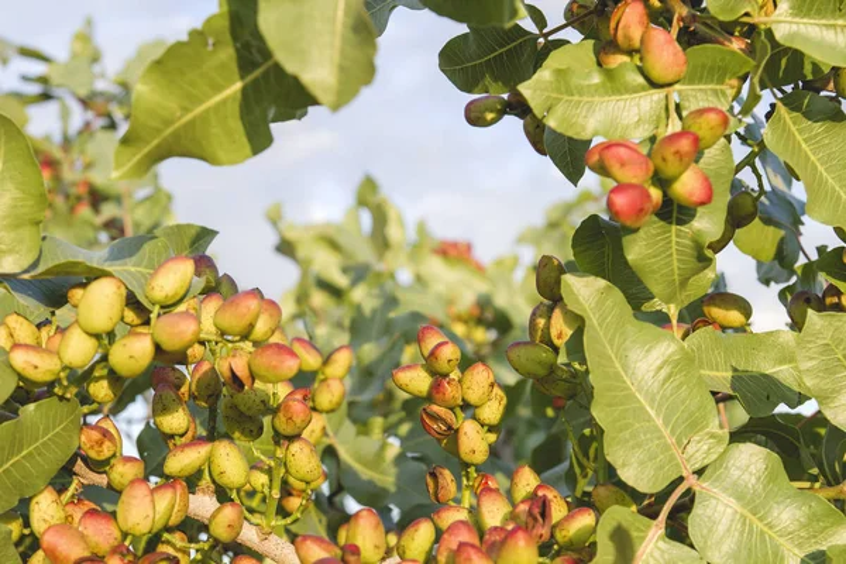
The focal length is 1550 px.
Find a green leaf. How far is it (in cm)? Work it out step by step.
Pixel: (623, 92)
Endpoints: (530, 100), (750, 66)
Span in the image = √((750 − 530)² + (100 − 66)²) = 223 px
Real span ≈ 10.0 cm
Depth = focal length × real span / span in the image = 1550 × 10.0 / 223 = 69.5 cm
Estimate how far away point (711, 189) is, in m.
0.679
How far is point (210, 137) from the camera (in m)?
0.671
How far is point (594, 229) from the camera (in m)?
0.751
